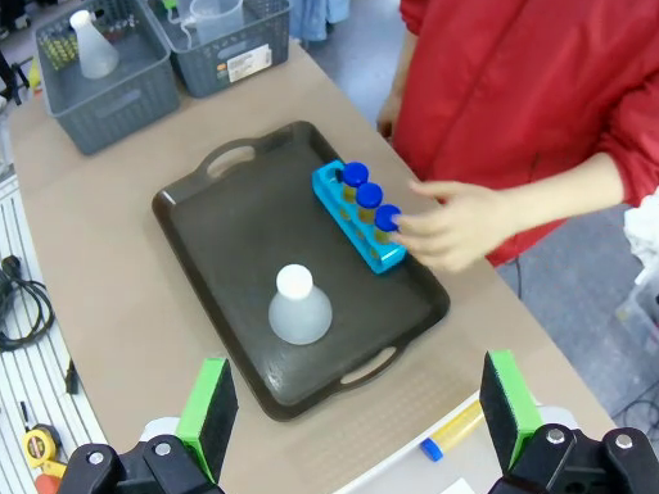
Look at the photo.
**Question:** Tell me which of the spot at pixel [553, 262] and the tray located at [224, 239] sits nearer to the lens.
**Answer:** tray located at [224, 239]

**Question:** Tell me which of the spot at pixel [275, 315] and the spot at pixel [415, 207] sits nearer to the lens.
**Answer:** spot at pixel [275, 315]

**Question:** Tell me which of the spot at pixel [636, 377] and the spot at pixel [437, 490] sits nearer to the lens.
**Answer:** spot at pixel [437, 490]

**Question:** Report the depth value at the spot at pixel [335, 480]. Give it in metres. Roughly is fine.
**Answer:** 0.54

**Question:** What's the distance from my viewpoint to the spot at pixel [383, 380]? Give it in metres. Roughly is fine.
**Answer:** 0.59

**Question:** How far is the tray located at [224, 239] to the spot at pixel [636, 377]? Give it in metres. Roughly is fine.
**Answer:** 1.59

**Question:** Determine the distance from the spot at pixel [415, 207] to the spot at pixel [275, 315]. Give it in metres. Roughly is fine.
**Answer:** 0.28

